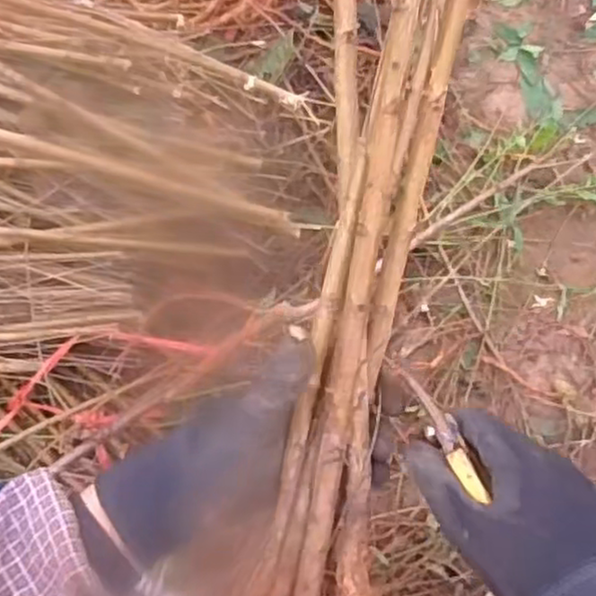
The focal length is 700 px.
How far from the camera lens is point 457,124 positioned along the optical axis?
93.3 centimetres

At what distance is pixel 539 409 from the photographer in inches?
32.32

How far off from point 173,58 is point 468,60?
0.470 m

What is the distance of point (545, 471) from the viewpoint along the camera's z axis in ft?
1.244

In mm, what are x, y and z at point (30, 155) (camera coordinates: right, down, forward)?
(-287, -155, 757)

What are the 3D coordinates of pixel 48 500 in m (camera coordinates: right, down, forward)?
(-0.131, 0.106, 0.379)

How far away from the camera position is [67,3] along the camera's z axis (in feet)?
2.629

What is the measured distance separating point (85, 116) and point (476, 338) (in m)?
0.514

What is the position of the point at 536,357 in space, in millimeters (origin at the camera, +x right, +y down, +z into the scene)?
(289, 70, 845)

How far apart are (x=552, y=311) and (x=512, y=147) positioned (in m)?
0.230

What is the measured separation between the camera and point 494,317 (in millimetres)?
850

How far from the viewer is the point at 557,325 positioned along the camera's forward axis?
861 mm

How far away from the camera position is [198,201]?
769 millimetres

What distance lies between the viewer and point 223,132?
79.3 centimetres

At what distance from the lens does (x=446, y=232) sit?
870 mm
